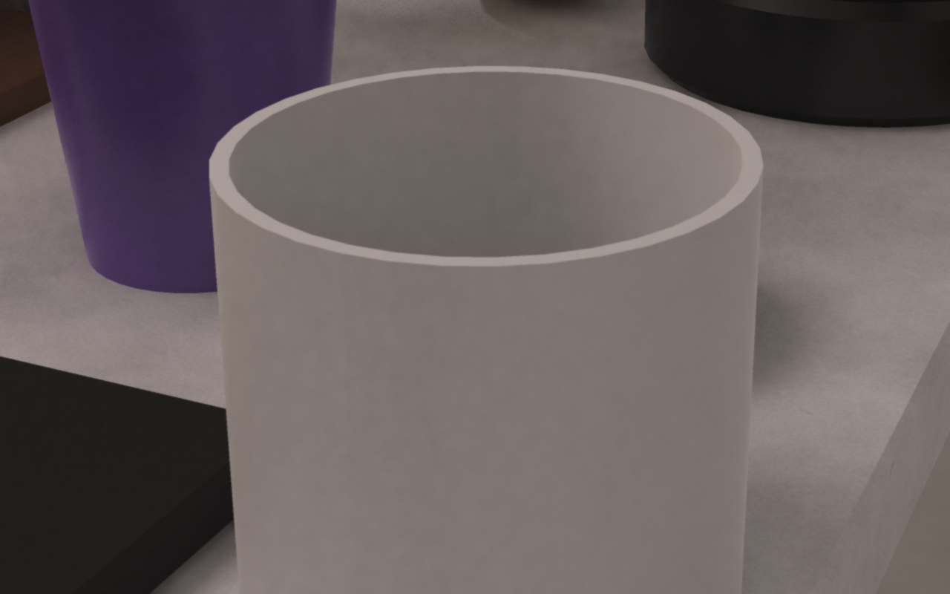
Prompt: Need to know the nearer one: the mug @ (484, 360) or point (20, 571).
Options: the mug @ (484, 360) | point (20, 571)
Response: the mug @ (484, 360)

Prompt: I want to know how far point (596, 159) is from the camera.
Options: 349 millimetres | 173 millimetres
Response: 349 millimetres

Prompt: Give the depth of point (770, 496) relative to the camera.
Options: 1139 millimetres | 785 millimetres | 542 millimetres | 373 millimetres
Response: 373 millimetres

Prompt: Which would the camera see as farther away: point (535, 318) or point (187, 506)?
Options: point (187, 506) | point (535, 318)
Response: point (187, 506)

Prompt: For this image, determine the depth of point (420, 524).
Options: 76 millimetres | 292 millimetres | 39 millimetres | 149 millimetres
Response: 292 millimetres

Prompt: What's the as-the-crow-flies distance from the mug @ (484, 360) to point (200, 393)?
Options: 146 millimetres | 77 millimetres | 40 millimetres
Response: 146 millimetres

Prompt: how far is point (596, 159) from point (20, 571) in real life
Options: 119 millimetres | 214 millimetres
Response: 119 millimetres

